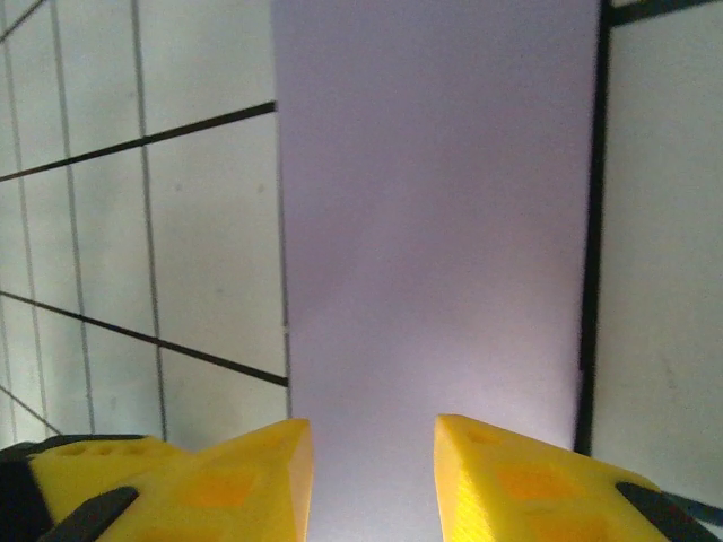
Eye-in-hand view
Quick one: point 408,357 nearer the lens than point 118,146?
Yes

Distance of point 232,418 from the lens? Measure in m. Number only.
0.192

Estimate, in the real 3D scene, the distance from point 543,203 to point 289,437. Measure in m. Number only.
0.075

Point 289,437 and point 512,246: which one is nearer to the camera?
point 289,437

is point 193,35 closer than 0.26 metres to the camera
Yes

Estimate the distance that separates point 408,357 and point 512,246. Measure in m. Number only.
0.045

